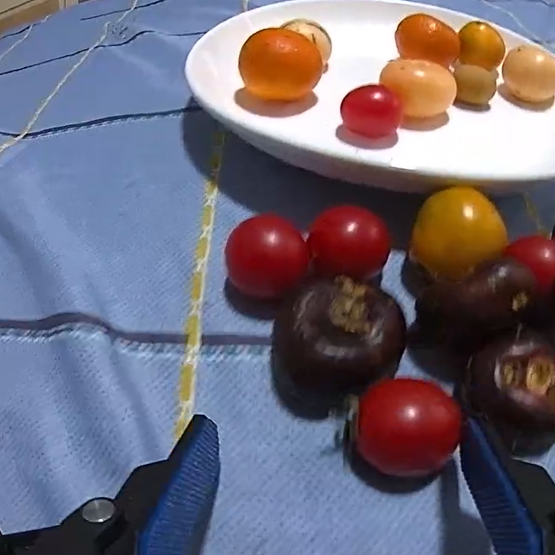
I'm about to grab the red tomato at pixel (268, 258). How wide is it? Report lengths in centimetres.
~2.9 cm
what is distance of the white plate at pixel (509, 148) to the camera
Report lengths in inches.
~8.9 in
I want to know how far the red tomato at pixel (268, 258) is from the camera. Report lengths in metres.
~0.148 m
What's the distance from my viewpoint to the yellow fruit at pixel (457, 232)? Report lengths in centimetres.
~15.2 cm
